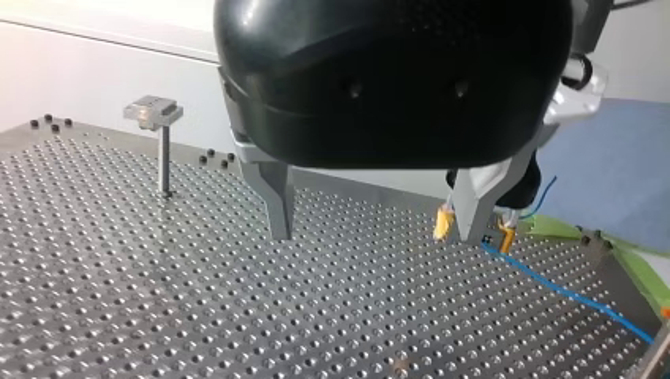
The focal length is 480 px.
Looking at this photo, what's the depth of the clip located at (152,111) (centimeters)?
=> It's roughly 46.6 cm from the lens.
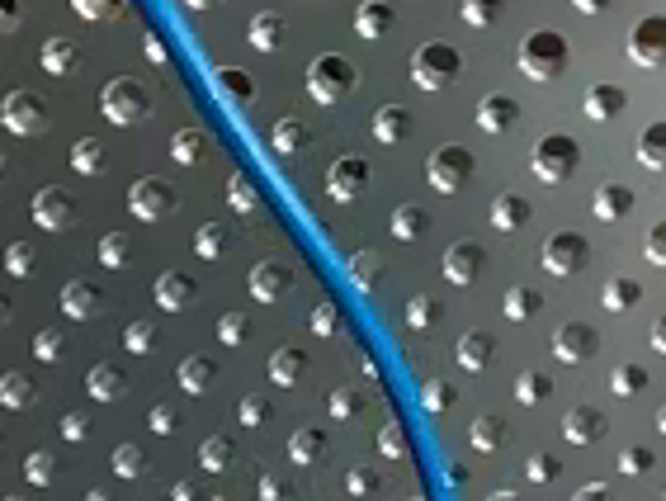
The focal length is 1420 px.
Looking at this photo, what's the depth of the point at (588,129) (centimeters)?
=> It's roughly 26.9 cm from the lens.
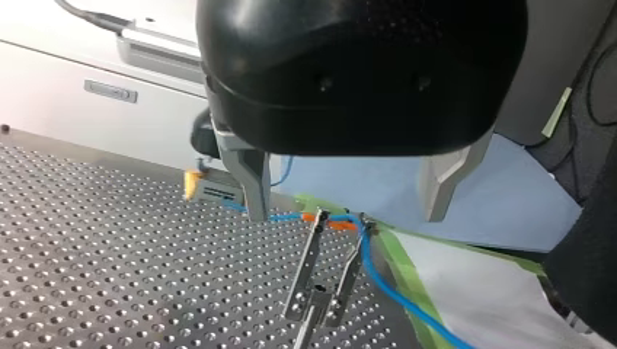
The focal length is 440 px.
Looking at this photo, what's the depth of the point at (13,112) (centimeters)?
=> It's roughly 102.0 cm from the lens.
